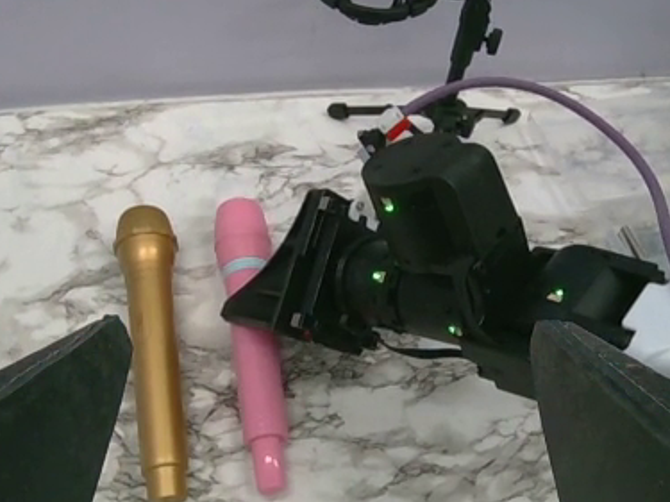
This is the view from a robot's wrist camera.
Q1. Is 15 cm of forward travel enough to carry the fingertips beyond the point where they line up with the pink microphone at (242, 227)?
A1. nope

Q2. The gold microphone at (147, 243) moves left: farther from gripper?
A2. yep

Q3. Tell me if the pink microphone at (242, 227) is on the right or left side of the gripper as shown in the photo.
A3. left

